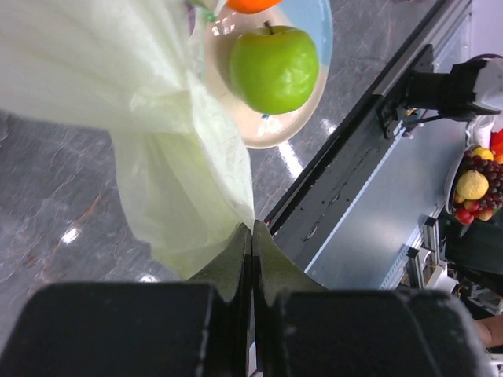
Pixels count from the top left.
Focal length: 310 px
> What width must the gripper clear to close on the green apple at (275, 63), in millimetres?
76 millimetres.
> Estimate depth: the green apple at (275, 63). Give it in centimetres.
24.7 centimetres.
